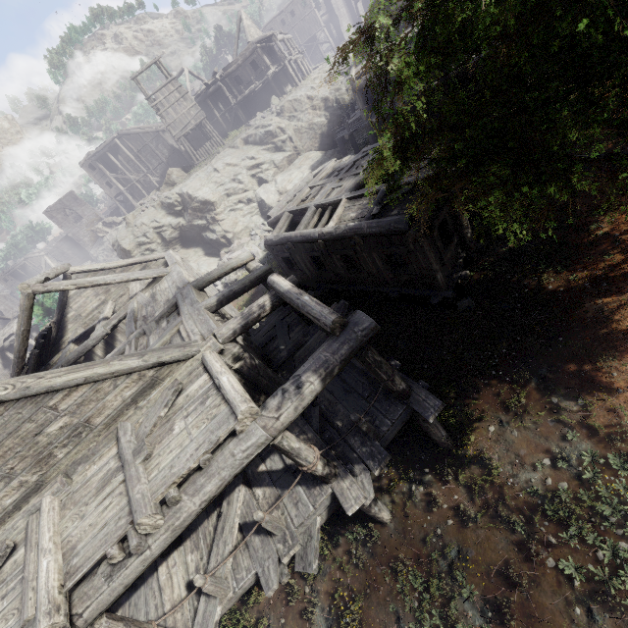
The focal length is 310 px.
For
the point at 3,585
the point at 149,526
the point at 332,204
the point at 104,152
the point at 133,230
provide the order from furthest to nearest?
the point at 104,152
the point at 133,230
the point at 332,204
the point at 3,585
the point at 149,526

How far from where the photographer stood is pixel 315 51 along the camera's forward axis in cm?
5978

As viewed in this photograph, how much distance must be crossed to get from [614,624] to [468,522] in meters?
2.44

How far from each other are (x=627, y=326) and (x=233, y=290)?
10.3 m

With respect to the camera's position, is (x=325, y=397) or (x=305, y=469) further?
(x=325, y=397)

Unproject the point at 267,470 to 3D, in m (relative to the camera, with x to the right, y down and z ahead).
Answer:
(-1.16, 3.89, 7.80)

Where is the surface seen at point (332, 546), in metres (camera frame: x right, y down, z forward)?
(0.48, 6.13, 8.29)

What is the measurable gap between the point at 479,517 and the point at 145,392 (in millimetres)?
7854

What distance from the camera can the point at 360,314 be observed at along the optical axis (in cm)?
623

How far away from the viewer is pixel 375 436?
269 inches

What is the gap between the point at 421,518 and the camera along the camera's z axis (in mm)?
7633

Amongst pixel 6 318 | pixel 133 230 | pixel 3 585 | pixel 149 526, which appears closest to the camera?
pixel 149 526

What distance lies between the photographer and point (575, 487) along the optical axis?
6488 millimetres

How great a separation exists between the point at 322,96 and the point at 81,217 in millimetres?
49981

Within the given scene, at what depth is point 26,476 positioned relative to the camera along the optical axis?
6.28 meters

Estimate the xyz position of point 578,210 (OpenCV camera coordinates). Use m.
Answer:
(9.05, -3.54, 10.75)

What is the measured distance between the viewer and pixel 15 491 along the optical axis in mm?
6266

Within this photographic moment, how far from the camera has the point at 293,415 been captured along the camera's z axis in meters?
5.83

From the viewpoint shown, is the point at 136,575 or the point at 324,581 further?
the point at 324,581

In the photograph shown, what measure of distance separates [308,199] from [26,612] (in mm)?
16303

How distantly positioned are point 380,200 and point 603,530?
10.6 metres

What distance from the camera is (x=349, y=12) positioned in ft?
220

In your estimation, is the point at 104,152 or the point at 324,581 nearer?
the point at 324,581
